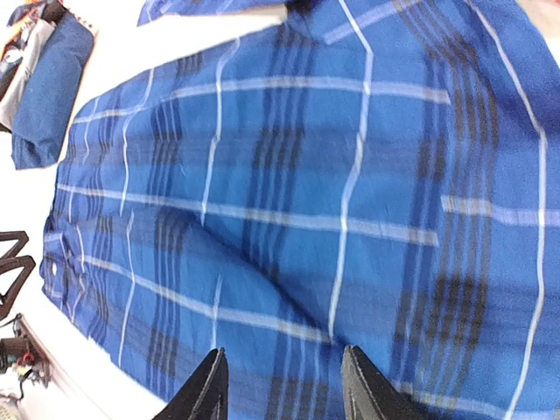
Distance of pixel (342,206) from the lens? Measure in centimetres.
I'd estimate 19.6 centimetres.
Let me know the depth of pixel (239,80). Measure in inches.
Approximately 9.1 inches.
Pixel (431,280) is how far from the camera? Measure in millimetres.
Somewhere near 165 millimetres.
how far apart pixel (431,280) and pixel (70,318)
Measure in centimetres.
About 42.0 centimetres, straight-line.
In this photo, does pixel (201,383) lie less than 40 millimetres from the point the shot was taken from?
no
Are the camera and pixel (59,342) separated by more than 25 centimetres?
yes
